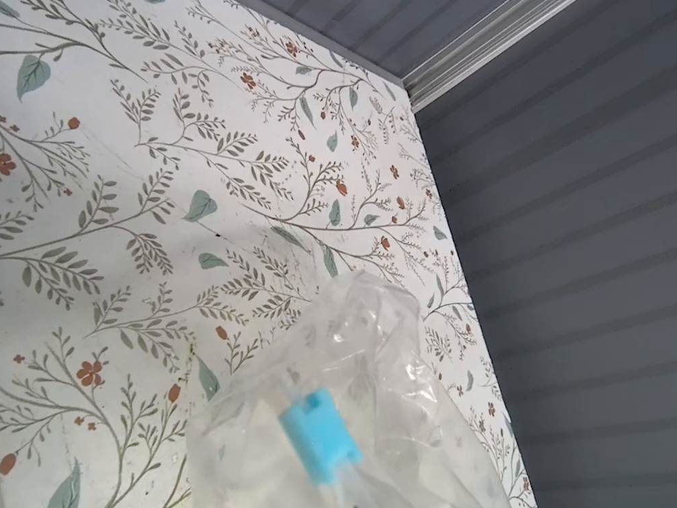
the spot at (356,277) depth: 42.9 centimetres
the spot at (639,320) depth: 53.1 centimetres
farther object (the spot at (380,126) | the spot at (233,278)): The spot at (380,126)
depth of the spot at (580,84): 58.5 centimetres
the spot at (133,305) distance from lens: 27.1 centimetres
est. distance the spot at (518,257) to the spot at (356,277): 30.7 centimetres
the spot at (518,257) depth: 63.0 centimetres
